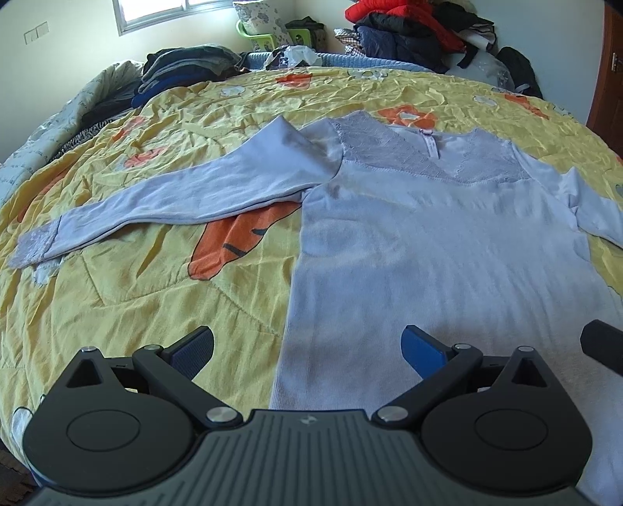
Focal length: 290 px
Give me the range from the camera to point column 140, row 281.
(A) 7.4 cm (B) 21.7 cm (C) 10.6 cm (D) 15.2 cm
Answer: B
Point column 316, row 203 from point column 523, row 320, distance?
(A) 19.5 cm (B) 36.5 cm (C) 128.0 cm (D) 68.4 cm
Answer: A
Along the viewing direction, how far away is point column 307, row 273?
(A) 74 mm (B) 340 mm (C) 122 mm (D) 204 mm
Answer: D
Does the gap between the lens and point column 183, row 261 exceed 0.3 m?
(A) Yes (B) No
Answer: B
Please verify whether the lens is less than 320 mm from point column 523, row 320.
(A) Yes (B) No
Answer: A
